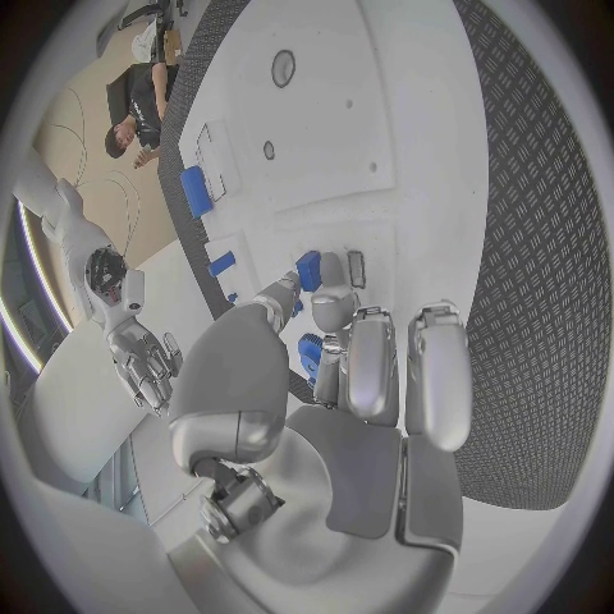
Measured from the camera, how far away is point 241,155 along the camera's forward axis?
0.463 feet

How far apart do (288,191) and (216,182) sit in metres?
0.107

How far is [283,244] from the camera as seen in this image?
156 millimetres

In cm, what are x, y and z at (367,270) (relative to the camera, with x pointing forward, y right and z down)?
(11.2, 3.9, -2.1)

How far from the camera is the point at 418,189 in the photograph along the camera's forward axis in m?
0.073

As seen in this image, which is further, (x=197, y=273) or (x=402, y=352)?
(x=197, y=273)

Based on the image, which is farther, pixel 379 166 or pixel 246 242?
pixel 246 242

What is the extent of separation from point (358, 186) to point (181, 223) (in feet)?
1.698

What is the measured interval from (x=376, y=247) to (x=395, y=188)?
0.031 meters

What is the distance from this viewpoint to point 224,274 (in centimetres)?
27.5

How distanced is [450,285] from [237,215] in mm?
220

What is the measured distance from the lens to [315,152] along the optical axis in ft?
0.302

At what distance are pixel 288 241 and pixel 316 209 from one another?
3.8 cm

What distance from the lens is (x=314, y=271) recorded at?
0.127 meters

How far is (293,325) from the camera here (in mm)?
235

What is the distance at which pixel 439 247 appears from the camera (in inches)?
3.12

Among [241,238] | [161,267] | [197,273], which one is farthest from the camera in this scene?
[161,267]

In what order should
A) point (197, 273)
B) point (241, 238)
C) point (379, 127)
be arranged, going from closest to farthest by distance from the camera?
point (379, 127) → point (241, 238) → point (197, 273)

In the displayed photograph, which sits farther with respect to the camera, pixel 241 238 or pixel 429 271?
pixel 241 238

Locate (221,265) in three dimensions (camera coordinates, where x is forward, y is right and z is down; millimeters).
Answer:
(211, -117, -46)

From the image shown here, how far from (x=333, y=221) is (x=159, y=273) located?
1.588 m

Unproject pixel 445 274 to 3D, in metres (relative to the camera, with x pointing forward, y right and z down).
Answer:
(0.083, 0.080, -0.016)

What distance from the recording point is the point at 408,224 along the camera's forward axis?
8.6 centimetres
